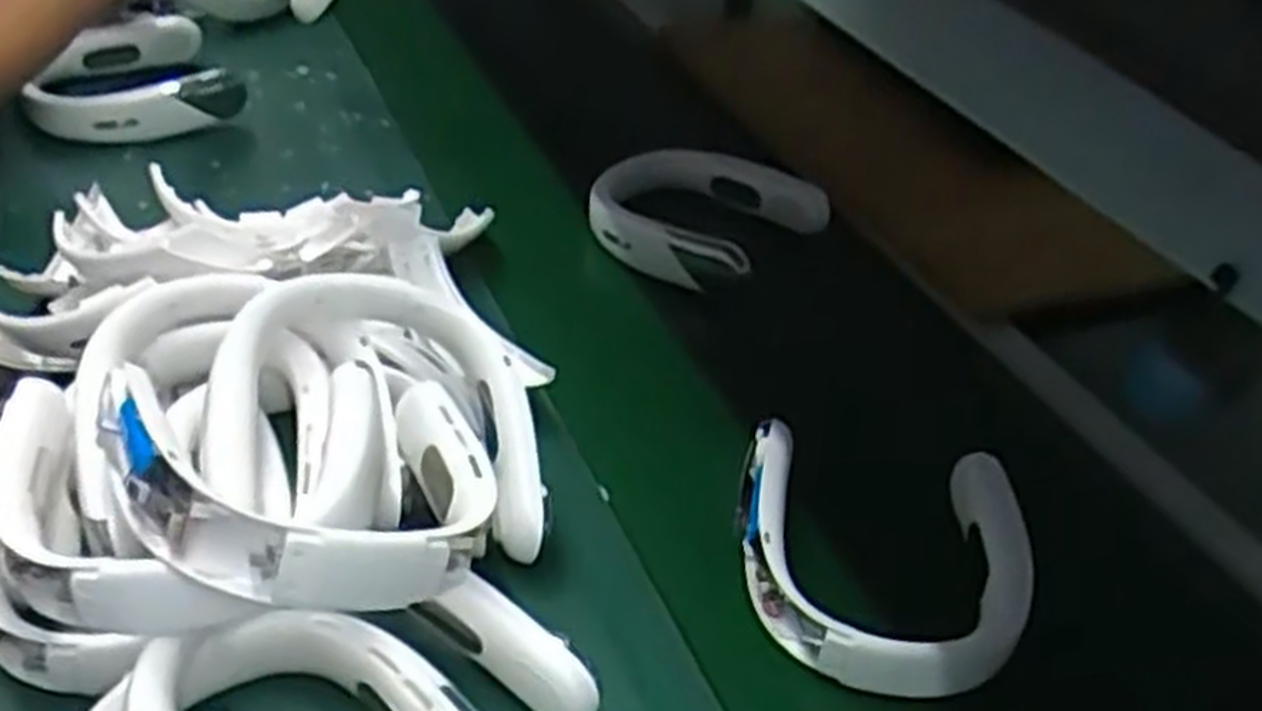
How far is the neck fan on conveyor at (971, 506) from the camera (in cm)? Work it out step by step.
Edges: (741, 558), (1034, 560)
Physical size ≈ 19.4 cm
Size in the image = √((1034 - 741)² + (560 - 558)²) = 293 px
Focal length ≈ 1110 px
Distance = focal length · physical size / size in the image = 1110 · 19.4 / 293 = 73.5 cm
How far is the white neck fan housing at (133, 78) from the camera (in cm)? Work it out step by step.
Edges: (35, 126), (235, 73)
Physical size ≈ 21.4 cm
Size in the image = √((235 - 35)² + (126 - 73)²) = 207 px
Distance = focal length · physical size / size in the image = 1110 · 21.4 / 207 = 114.8 cm
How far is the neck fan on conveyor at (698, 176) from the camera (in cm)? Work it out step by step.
Edges: (616, 163), (821, 231)
Physical size ≈ 20.7 cm
Size in the image = √((821 - 616)² + (231 - 163)²) = 216 px
Distance = focal length · physical size / size in the image = 1110 · 20.7 / 216 = 106.4 cm
